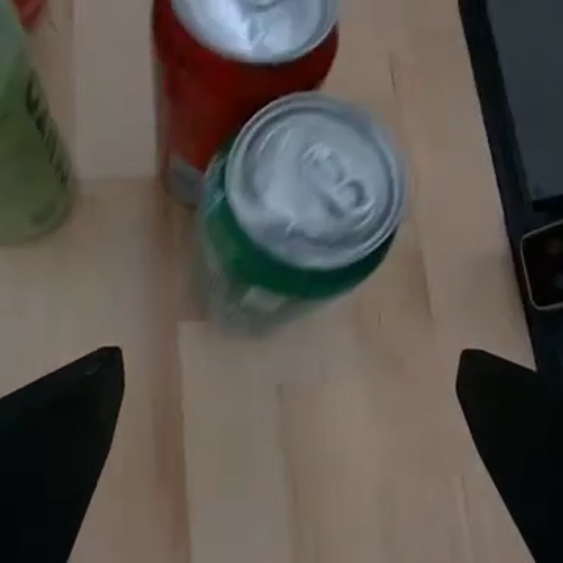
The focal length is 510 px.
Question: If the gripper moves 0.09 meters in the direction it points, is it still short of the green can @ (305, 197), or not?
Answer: no

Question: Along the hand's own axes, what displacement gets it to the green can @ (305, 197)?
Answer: 0.005 meters to the right, 0.030 meters up, 0.044 meters forward

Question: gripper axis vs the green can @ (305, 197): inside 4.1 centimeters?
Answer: yes

